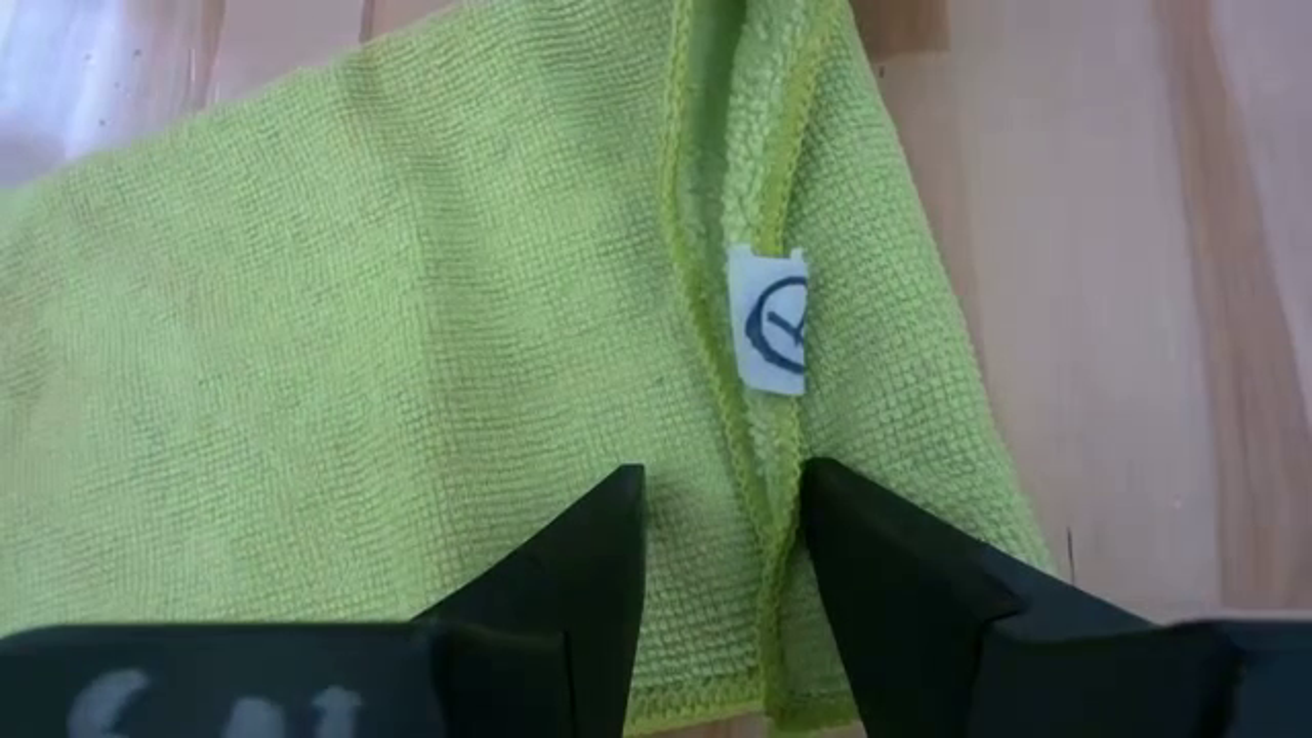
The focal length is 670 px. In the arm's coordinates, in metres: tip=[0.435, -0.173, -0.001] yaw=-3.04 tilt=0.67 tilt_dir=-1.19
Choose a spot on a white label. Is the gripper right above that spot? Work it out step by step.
White label: pixel (773, 324)
Where the gripper would land: (723, 492)
Error right in the image: about 0.010 m
Error up in the image: about 0.024 m
Image right, in the arm's axes = (cos(yaw), sin(yaw)) = (cos(-3.04), sin(-3.04)) = (-0.995, -0.101)
Image up, in the arm's axes = (-sin(yaw), cos(yaw)) = (0.101, -0.995)
Move = error right * image right + error up * image up = 0.010 * (-0.995, -0.101) + 0.024 * (0.101, -0.995) = (-0.008, -0.025) m
Target = tip + move = (0.435, -0.173) + (-0.008, -0.025) = (0.427, -0.198) m
Distance to move = sqrt((-0.008)^2 + (-0.025)^2) = 0.026 m
Lined up (within 0.02 m)? 0.026 >= 0.02, so no
